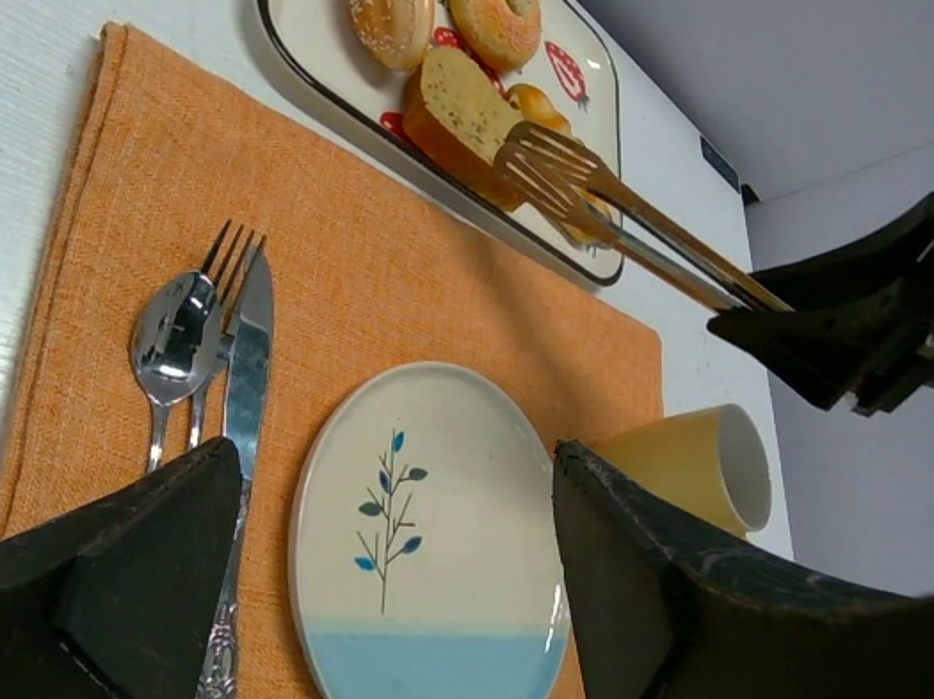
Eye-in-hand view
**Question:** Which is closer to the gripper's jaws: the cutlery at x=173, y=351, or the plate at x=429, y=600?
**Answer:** The nearer one: the cutlery.

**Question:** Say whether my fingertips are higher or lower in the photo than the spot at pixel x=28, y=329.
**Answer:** In the photo, the fingertips appear lower than the spot at pixel x=28, y=329.

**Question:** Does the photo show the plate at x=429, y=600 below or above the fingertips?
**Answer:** In the photo, the plate at x=429, y=600 is below the fingertips.

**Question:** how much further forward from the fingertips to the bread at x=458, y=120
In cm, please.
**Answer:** 31.6cm or so.

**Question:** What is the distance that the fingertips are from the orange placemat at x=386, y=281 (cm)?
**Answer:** Around 24.9cm to the orange placemat.

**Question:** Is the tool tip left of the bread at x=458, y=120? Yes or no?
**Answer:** yes

